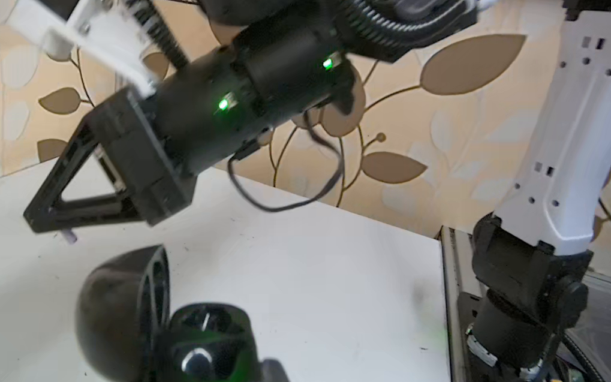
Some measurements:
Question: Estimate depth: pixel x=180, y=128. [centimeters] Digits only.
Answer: 20.5

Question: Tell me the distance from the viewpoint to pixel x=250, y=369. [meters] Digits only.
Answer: 0.080

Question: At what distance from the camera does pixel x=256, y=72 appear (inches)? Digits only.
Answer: 8.1

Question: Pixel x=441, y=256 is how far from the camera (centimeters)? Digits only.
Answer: 71.2

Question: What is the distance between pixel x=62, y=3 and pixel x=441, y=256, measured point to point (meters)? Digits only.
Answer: 0.648

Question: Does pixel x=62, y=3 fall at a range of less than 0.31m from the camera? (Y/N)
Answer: Y.

